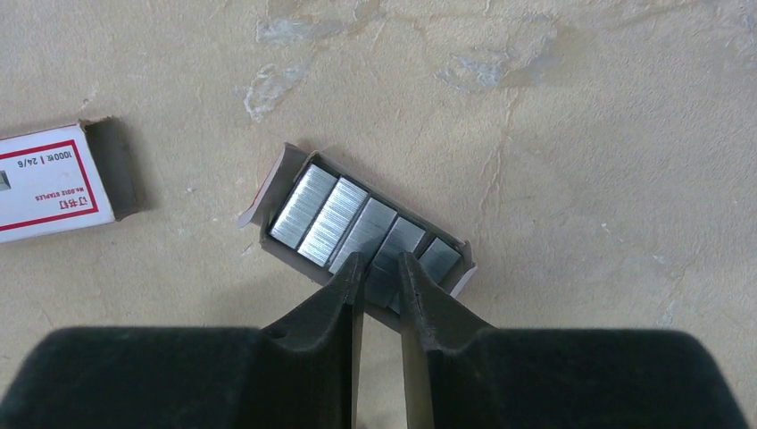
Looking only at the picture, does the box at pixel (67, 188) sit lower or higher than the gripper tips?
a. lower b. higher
b.
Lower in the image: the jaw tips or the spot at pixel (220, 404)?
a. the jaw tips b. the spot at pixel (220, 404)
b.
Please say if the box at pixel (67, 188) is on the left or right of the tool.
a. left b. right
a.
